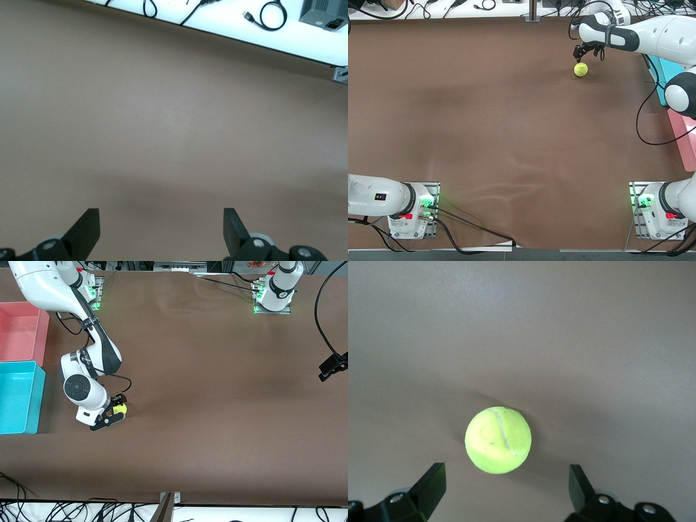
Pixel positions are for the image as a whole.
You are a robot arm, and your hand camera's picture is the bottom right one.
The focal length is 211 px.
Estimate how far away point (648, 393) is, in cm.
23.0
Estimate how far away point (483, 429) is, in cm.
18.4
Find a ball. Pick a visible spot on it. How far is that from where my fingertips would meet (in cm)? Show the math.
Where the fingertips would meet: at (509, 468), depth: about 16.4 cm
Ball: at (498, 438), depth: about 18.1 cm
Forward = object depth - fingertip depth = 18.1 - 16.4 = 1.7 cm
Right of the fingertips: about -1.1 cm
Down from the fingertips: about -2.0 cm
Distance = sqrt(forward^2 + right^2 + down^2) = sqrt(1.7^2 + (-1.1)^2 + (-2.0)^2) = 2.8 cm
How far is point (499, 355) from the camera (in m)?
0.22
